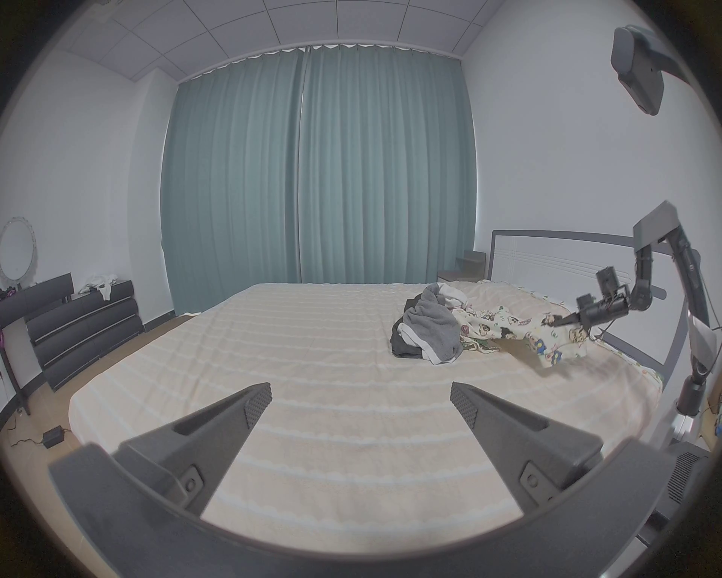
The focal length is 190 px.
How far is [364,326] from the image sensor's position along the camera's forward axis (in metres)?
0.773

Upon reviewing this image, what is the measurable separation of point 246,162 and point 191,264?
47.77 inches

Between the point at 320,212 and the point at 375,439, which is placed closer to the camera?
the point at 375,439

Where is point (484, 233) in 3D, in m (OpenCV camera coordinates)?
(1.141, -0.510, 1.566)

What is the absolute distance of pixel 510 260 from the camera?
1223 millimetres

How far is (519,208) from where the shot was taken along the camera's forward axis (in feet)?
3.621

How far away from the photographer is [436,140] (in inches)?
58.64

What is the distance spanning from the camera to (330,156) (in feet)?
4.867

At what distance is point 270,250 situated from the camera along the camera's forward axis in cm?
166.7

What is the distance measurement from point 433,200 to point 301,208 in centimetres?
119.5

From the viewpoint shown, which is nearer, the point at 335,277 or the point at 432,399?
the point at 432,399

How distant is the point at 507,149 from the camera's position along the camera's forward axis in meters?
1.091

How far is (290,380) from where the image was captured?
1.498 ft

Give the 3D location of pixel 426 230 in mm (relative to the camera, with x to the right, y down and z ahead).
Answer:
(607, -540, 1702)

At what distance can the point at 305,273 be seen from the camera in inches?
68.41

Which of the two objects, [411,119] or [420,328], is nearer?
[420,328]

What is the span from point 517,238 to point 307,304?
1489 millimetres

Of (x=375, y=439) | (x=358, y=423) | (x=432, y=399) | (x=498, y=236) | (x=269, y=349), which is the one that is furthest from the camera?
(x=498, y=236)

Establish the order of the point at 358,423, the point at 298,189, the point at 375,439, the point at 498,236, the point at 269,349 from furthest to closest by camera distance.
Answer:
the point at 298,189 → the point at 498,236 → the point at 269,349 → the point at 358,423 → the point at 375,439

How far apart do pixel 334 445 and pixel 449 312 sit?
0.535 m

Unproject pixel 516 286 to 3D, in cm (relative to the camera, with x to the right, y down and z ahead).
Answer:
(96.2, -1.3, 100.8)

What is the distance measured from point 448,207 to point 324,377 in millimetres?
1825

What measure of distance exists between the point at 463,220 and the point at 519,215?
0.641 metres
